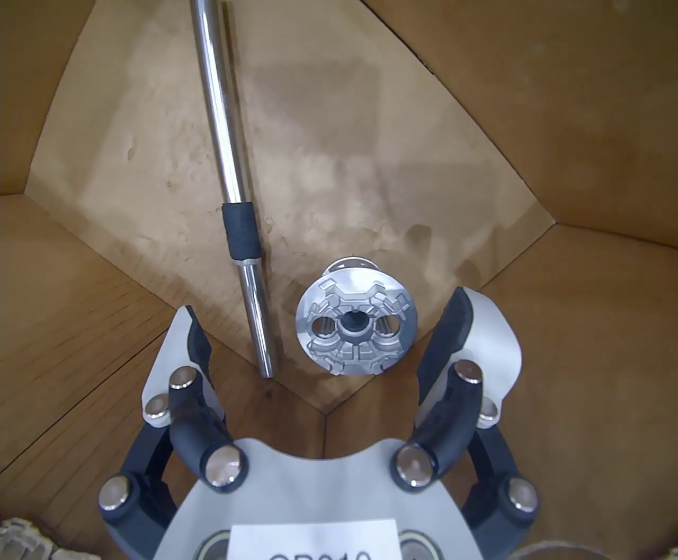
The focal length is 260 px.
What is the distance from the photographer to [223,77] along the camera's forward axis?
0.130 metres

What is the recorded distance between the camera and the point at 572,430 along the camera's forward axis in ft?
0.295

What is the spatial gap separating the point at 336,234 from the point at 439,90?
0.102 m

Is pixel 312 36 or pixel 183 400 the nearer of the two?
pixel 183 400

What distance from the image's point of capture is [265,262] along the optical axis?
17.9 centimetres

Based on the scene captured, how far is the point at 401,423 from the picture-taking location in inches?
6.09

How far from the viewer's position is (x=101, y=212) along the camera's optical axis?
172mm

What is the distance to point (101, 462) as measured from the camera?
0.113m

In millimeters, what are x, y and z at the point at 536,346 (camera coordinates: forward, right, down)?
(123, 102, 32)

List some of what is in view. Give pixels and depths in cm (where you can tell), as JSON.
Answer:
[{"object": "metal rod", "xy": [233, 175], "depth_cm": 14.7}, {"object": "round metal hub", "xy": [356, 330]}]

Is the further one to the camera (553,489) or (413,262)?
(413,262)

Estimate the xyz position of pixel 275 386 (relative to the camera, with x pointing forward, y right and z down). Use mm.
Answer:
(211, -45, 86)

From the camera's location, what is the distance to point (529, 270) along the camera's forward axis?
0.514ft

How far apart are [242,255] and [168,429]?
0.103 meters

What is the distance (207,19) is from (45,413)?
0.668 ft

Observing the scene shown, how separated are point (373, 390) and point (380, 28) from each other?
230 millimetres

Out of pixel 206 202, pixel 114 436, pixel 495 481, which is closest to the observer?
pixel 495 481

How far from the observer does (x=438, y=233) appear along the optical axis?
16.6 cm
